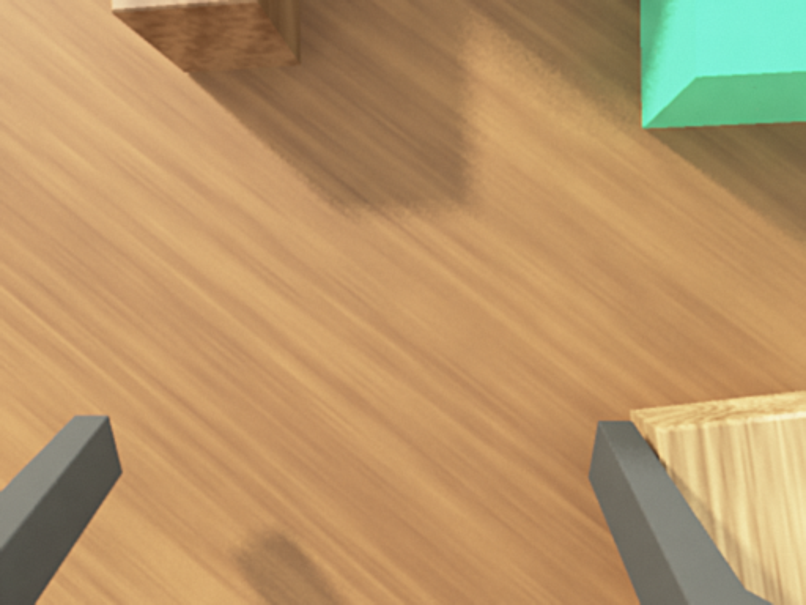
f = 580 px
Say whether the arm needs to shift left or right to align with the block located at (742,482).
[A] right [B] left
[A] right
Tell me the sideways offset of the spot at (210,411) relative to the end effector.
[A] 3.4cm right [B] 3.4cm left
[B] 3.4cm left
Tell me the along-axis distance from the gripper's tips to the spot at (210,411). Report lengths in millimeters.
18mm
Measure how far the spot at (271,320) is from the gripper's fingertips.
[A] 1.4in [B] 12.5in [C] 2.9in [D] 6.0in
[A] 1.4in
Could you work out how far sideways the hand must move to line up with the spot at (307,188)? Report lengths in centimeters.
1.2cm left
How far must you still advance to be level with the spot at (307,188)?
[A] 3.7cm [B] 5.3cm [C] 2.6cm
[A] 3.7cm
